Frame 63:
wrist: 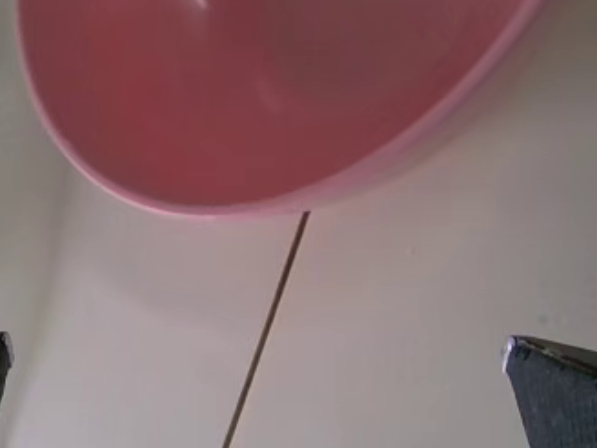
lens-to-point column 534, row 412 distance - 9.8cm
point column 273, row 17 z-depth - 23.9cm
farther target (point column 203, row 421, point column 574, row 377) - point column 203, row 421
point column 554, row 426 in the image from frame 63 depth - 9.3cm
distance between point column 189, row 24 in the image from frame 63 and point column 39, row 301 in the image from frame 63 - 13.0cm
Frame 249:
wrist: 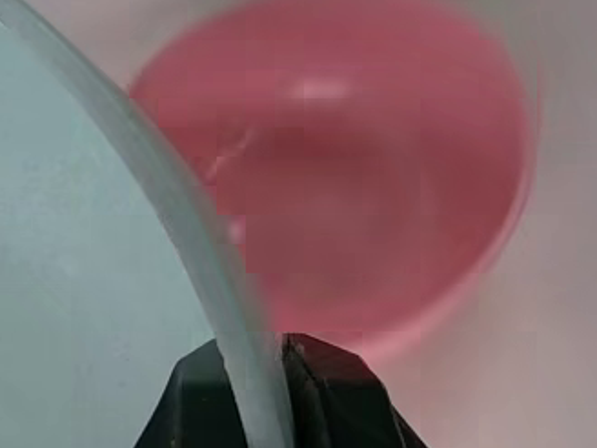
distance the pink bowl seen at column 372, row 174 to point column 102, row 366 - 16.0cm
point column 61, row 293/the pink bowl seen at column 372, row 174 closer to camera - point column 61, row 293
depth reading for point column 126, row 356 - 10.2cm
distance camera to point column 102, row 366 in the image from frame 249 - 10.4cm
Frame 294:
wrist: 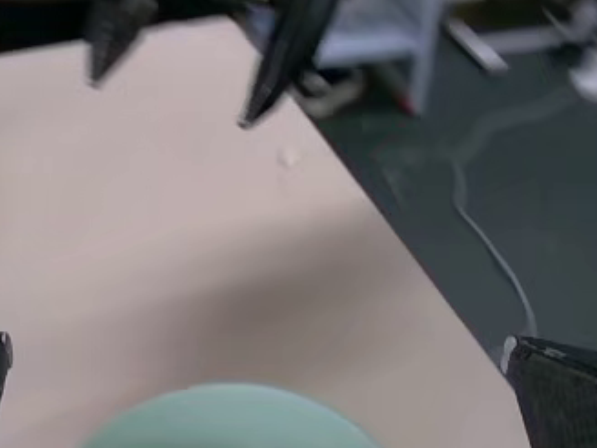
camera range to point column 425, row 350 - 38.6cm
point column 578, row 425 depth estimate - 8.7cm
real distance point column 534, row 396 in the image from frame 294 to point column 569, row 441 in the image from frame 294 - 0.9cm
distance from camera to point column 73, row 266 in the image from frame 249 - 10.4cm
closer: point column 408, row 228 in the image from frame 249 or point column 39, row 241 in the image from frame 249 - point column 39, row 241 in the image from frame 249
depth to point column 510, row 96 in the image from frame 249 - 21.9cm
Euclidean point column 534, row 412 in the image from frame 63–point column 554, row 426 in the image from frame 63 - 0.6cm
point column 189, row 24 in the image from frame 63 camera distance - 24.3cm
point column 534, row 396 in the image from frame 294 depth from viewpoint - 9.7cm
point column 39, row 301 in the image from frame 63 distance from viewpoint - 28.9cm
